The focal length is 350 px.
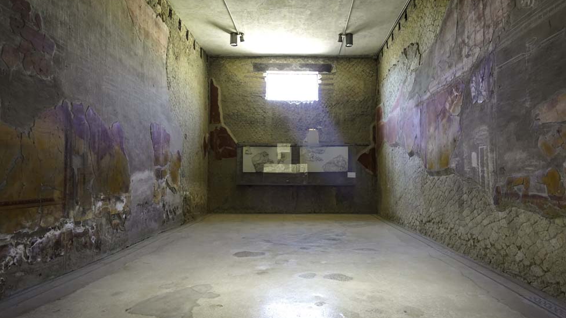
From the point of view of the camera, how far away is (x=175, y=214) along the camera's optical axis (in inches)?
219

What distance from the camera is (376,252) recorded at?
3.65m

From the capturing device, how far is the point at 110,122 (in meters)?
3.59

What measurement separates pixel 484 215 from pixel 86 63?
3.88 meters

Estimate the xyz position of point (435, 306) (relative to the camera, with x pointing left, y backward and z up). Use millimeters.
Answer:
(-940, -2114, -908)

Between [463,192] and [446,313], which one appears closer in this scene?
[446,313]

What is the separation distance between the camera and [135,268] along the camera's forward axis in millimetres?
3033

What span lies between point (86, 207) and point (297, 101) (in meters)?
5.26

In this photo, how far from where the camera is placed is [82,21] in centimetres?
317

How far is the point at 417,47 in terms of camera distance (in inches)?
191

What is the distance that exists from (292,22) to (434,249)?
417 centimetres

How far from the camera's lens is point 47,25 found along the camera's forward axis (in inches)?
108

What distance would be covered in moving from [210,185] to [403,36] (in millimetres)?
4795

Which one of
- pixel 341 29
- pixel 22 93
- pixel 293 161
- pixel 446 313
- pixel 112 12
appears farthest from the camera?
pixel 293 161

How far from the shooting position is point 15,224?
7.99 feet

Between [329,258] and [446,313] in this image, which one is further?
[329,258]

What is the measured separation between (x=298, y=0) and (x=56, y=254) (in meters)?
4.36

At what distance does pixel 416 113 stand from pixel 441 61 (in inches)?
40.0

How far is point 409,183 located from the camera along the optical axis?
5.30 m

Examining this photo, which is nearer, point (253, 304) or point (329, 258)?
point (253, 304)

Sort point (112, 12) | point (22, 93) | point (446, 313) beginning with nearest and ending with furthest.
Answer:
point (446, 313) < point (22, 93) < point (112, 12)

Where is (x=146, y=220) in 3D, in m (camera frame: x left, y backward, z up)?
(1.75, -4.46, -0.79)

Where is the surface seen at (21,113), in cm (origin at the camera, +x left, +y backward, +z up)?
(186, -248, 33)
